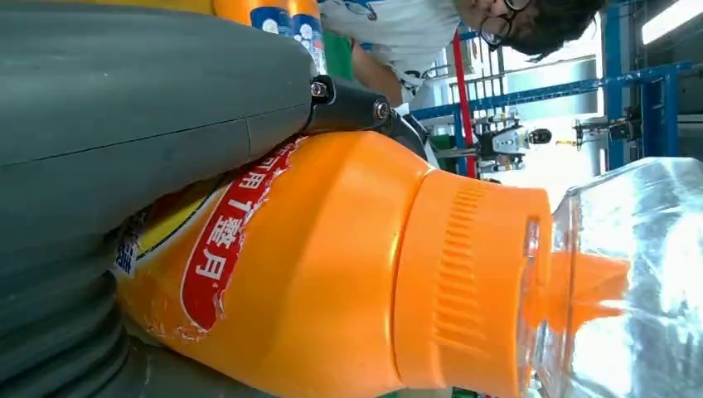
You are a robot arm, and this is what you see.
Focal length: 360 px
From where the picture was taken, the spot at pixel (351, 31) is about 736 mm away.
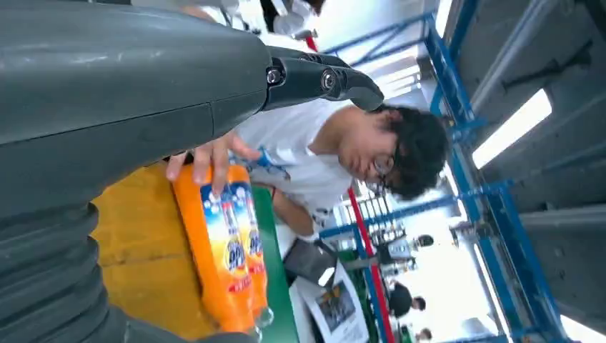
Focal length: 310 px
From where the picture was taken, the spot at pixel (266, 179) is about 862 mm away.
